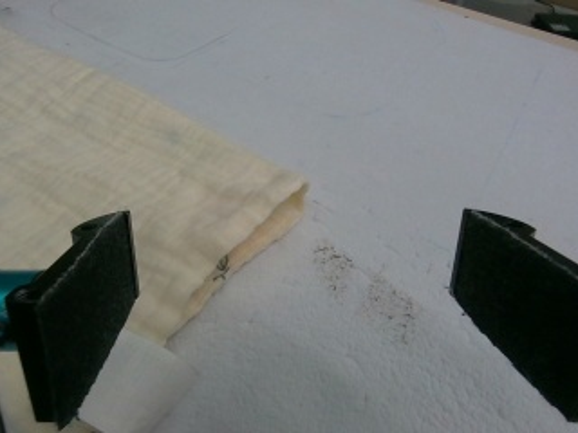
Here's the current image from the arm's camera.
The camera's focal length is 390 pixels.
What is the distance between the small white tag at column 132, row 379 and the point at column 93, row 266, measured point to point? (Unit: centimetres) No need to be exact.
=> 7 cm
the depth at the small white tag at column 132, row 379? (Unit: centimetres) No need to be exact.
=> 13 cm
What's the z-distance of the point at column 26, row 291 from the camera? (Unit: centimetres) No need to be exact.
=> 6 cm
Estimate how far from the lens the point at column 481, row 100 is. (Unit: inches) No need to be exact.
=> 10 in
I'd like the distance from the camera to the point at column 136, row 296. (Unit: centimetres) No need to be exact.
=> 10 cm
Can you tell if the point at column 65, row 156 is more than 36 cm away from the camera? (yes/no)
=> No
